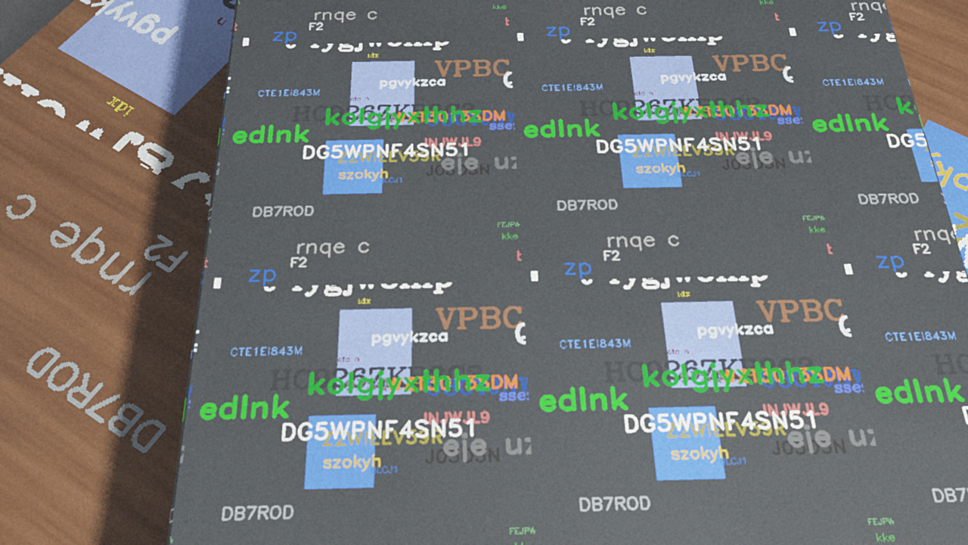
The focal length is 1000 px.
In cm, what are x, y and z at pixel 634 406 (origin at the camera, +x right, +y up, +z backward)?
(2.9, -2.6, -19.5)

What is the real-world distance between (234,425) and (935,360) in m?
0.139

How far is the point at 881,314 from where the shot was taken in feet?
0.673

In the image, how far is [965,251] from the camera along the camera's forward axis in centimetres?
28.5

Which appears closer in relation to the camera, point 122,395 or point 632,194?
point 632,194

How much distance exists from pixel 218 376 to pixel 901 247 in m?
0.144

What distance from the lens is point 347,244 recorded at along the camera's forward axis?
8.39 inches

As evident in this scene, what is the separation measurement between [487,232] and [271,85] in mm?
64

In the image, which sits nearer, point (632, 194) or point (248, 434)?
point (248, 434)

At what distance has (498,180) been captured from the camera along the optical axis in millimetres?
221

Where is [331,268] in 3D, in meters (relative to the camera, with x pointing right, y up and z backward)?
(-0.032, 0.001, -0.210)

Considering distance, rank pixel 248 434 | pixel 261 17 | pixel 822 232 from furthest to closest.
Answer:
1. pixel 261 17
2. pixel 822 232
3. pixel 248 434

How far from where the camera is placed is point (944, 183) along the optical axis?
29.7cm

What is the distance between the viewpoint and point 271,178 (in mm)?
221

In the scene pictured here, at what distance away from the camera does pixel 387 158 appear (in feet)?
0.735

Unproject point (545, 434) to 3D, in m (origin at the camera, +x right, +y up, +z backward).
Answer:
(0.012, -0.031, -0.192)

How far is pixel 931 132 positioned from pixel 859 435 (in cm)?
15.0

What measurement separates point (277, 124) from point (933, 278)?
0.147 meters

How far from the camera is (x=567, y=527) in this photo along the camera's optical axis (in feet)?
0.603

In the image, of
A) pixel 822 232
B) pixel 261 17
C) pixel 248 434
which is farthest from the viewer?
pixel 261 17

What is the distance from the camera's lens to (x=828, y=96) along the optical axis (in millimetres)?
233

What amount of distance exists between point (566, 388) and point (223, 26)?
193mm
